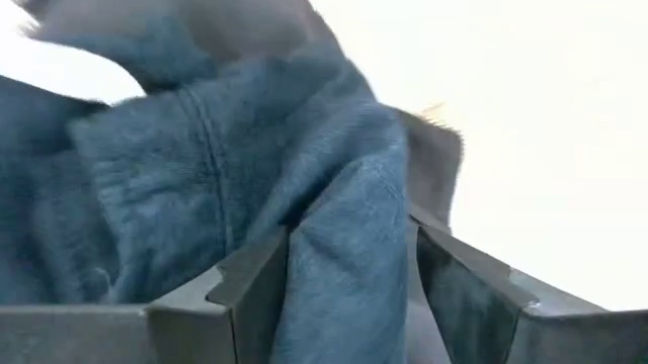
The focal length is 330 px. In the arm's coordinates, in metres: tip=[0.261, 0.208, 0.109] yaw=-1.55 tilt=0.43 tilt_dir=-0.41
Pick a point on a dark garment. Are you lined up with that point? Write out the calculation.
Dark garment: at (349, 264)
Spot straight below the gripper: (356, 242)
Gap right in the image ≈ -0.006 m
Gap up in the image ≈ -0.004 m
Image right, in the arm's axes = (cos(yaw), sin(yaw)) = (cos(-1.55), sin(-1.55)) = (0.021, -1.000)
Image up, in the arm's axes = (-sin(yaw), cos(yaw)) = (1.000, 0.021)
Move = gap right × image right + gap up × image up = -0.006 × (0.021, -1.000) + (-0.004) × (1.000, 0.021) = (-0.004, 0.006) m
Target = tip + move = (0.261, 0.208) + (-0.004, 0.006) = (0.257, 0.214) m
Length of the move = √((-0.004)² + 0.006²) = 0.007 m
Lined up (within 0.02 m)? 0.007 < 0.02, so yes
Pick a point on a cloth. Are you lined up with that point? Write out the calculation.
Cloth: at (204, 182)
Spot straight below the gripper: (356, 242)
Gap right in the image ≈ -0.049 m
Gap up in the image ≈ 0.020 m
Image right, in the arm's axes = (cos(yaw), sin(yaw)) = (cos(-1.55), sin(-1.55)) = (0.021, -1.000)
Image up, in the arm's axes = (-sin(yaw), cos(yaw)) = (1.000, 0.021)
Move = gap right × image right + gap up × image up = -0.049 × (0.021, -1.000) + 0.020 × (1.000, 0.021) = (0.019, 0.049) m
Target = tip + move = (0.261, 0.208) + (0.019, 0.049) = (0.280, 0.257) m
Length of the move = √(0.019² + 0.049²) = 0.053 m
Lined up (within 0.02 m)? 0.053 ≥ 0.02, so no
